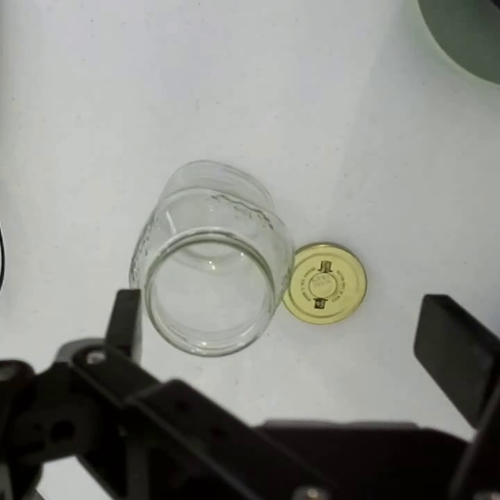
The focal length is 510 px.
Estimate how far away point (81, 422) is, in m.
0.113
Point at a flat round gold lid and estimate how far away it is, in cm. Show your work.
Position in the image: (326, 283)
Edge pixels: (316, 324), (338, 245)
Size in the image = sqrt((338 - 316)^2 + (324 - 245)^2) = 82 px
True size: about 6.6 cm
Depth = focal length * true size / size in the image = 510 * 6.6 / 82 = 41.0 cm
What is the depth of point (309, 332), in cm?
41.5
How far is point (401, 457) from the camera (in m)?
0.088
